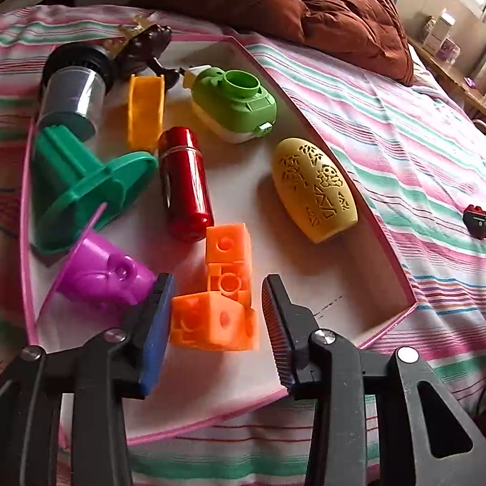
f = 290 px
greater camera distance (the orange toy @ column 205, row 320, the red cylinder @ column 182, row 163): red cylinder
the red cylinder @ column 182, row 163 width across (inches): 1
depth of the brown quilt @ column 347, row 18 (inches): 15
